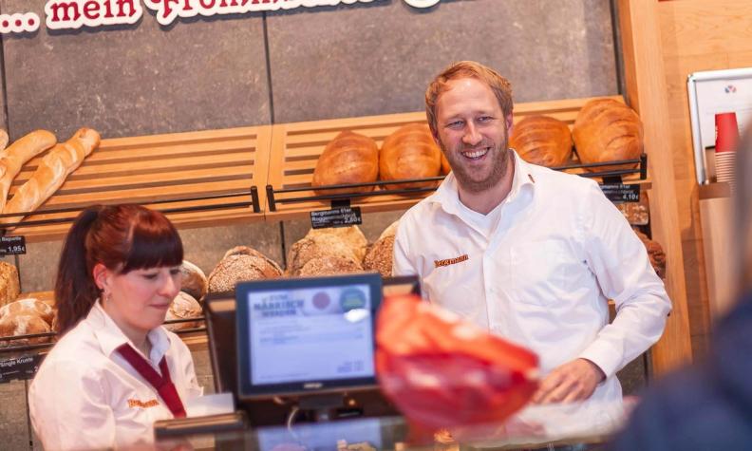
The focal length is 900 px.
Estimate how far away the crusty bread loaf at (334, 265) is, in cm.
301.2
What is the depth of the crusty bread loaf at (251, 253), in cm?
315.6
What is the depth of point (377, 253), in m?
3.053
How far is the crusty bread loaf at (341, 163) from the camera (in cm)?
299.8
